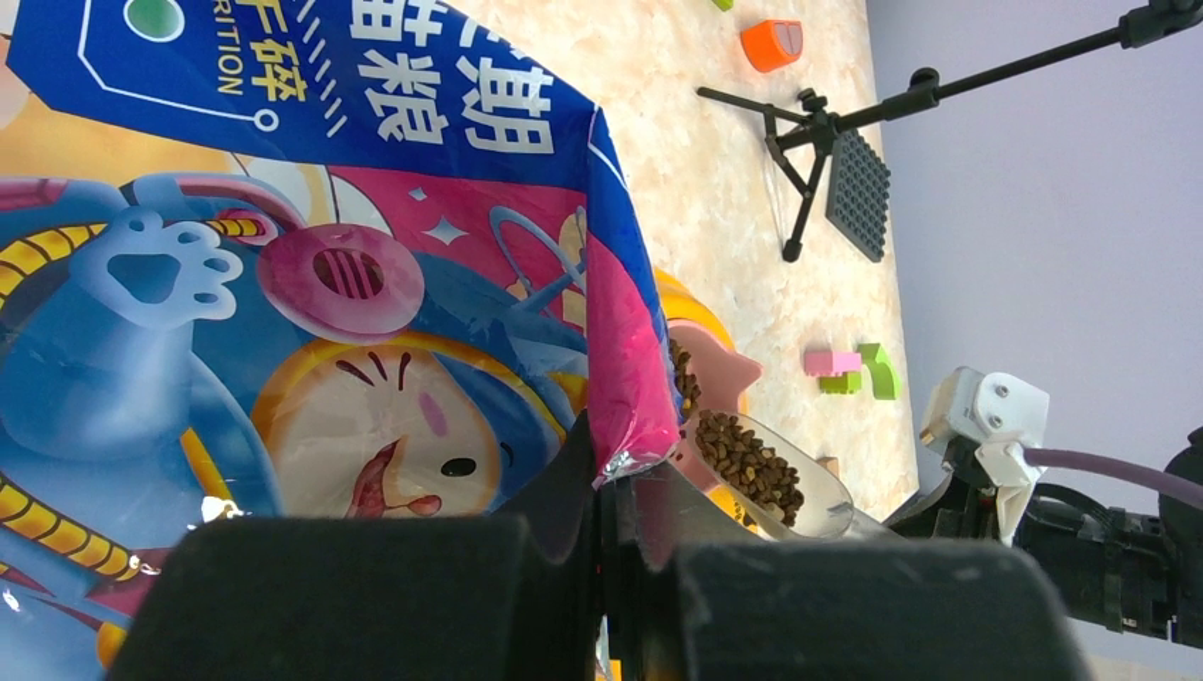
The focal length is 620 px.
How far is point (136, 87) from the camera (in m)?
0.15
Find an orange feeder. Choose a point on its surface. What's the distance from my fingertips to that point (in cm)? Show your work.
Where the fingertips would meet: pixel (611, 420), depth ≈ 14.9 cm
Orange feeder: pixel (771, 41), depth ≈ 56.7 cm
Ahead = object depth - fingertip depth = 56.7 - 14.9 = 41.8 cm
Right of the fingertips ≈ 14.9 cm
Down from the fingertips ≈ -29.8 cm
Total distance = √(ahead² + right² + down²) = √(41.8² + 14.9² + (-29.8)²) = 53.5 cm
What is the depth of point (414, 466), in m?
0.15
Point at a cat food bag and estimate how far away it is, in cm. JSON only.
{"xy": [332, 304], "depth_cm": 15.7}
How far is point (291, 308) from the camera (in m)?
0.15
